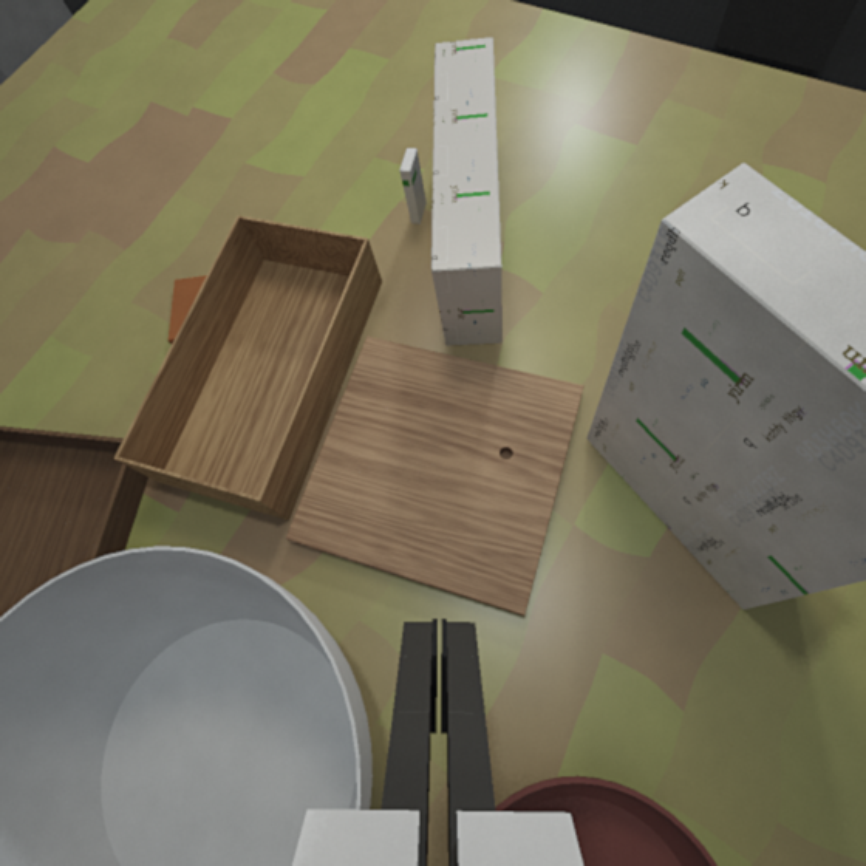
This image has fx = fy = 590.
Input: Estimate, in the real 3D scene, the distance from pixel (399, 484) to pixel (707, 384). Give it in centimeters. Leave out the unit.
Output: 21
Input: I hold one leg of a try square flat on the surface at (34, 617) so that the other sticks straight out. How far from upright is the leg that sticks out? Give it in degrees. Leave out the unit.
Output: 85
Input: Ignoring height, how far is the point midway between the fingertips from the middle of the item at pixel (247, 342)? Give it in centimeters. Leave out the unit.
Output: 25
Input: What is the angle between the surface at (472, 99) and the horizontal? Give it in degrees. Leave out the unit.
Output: 0
